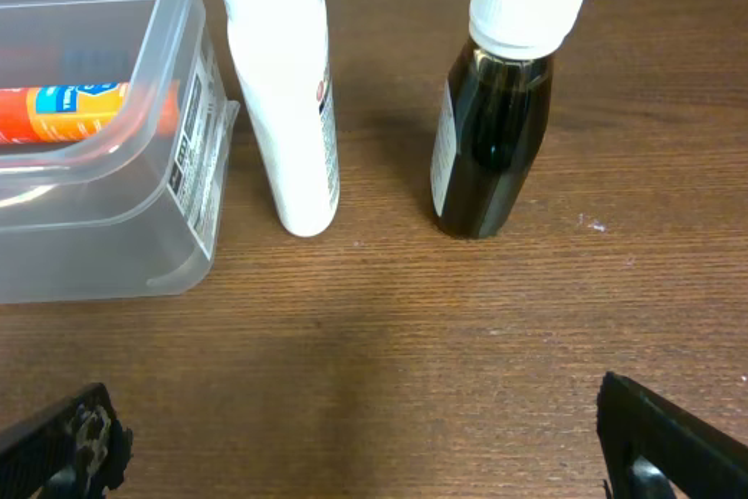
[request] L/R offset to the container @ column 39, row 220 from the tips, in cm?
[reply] Around 9.2 centimetres to the left.
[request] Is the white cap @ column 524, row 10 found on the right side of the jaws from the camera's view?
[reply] Yep
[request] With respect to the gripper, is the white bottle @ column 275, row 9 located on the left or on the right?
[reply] Should be left.
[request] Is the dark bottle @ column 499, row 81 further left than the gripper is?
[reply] Nope
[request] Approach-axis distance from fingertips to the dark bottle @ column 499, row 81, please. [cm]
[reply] 8.1 centimetres ahead.
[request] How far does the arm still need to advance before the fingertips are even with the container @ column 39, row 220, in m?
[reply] 0.060 metres along the approach axis.
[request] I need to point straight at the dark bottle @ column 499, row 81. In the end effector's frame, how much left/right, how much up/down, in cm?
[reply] Shift 5.0 centimetres to the right and 5.6 centimetres up.
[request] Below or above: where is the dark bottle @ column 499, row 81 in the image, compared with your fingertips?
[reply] In the image, the dark bottle @ column 499, row 81 is above the fingertips.
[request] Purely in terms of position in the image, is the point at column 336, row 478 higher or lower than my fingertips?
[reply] In the image, the point at column 336, row 478 appears lower than the fingertips.
